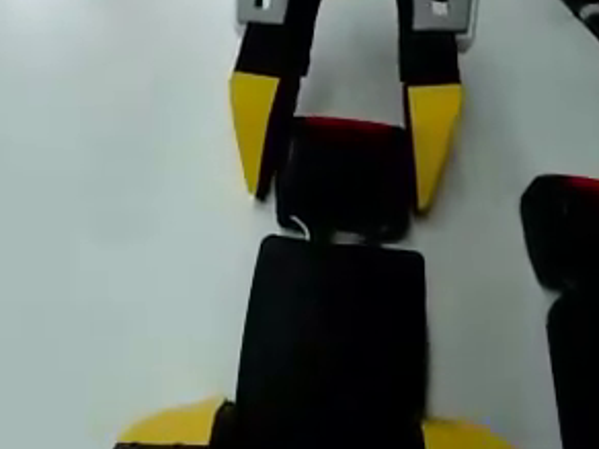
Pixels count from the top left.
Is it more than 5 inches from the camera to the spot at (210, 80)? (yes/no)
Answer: Yes
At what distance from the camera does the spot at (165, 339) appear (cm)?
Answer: Looks like 14.2 centimetres.
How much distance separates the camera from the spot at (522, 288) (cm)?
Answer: About 15.4 centimetres.
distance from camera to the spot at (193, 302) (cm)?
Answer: The depth is 15.1 centimetres.
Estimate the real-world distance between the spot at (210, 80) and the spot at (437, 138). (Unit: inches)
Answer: About 5.4 inches, straight-line.
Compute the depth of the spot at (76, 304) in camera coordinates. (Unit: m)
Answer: It's 0.148 metres away.
